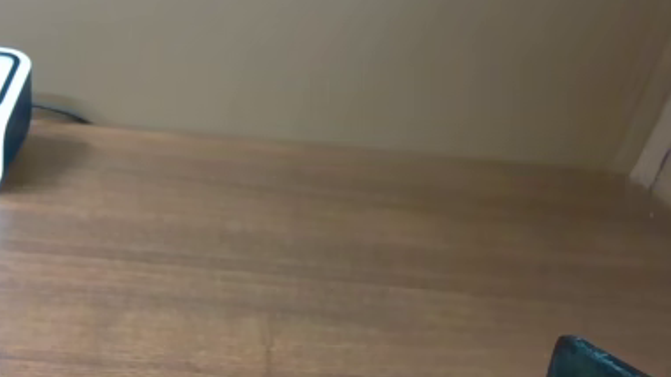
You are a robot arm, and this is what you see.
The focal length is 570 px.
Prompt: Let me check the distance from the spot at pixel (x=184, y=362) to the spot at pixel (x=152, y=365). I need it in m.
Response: About 0.02 meters

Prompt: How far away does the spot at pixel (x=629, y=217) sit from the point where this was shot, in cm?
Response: About 65 centimeters

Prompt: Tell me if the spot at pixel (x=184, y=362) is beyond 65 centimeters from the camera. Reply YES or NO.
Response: NO

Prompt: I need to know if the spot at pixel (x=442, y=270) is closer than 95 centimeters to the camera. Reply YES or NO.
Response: YES

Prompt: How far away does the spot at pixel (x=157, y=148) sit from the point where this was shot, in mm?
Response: About 572 millimeters

